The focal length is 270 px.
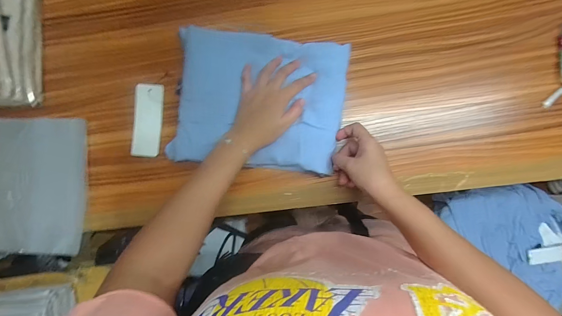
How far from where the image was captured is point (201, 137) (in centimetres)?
44.0

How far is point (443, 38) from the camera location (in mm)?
466

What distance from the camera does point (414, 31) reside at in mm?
472

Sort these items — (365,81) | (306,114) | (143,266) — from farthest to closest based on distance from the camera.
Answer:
1. (365,81)
2. (306,114)
3. (143,266)

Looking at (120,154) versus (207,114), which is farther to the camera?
(120,154)

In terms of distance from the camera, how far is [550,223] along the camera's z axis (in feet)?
2.781

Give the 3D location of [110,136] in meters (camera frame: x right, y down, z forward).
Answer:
(-0.309, -0.039, 0.497)

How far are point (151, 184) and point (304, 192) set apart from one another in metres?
0.291

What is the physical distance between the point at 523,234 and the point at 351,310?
99.6 centimetres

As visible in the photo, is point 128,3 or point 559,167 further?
point 128,3

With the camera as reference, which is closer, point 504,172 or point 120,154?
point 504,172

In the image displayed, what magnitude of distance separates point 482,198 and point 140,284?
990mm

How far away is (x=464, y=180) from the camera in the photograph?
1.411 ft

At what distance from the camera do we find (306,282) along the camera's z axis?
197 mm

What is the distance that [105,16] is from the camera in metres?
0.556

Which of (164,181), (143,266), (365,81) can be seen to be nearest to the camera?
(143,266)

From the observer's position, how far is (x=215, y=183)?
0.346 meters

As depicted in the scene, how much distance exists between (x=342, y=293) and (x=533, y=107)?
46.7cm

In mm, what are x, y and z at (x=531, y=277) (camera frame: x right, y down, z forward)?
(789, 376, 863)

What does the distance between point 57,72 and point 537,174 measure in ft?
2.743

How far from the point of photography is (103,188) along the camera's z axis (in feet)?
1.527

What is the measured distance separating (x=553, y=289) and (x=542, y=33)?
2.918 ft

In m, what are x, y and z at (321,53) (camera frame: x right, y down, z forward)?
(0.063, -0.164, 0.429)
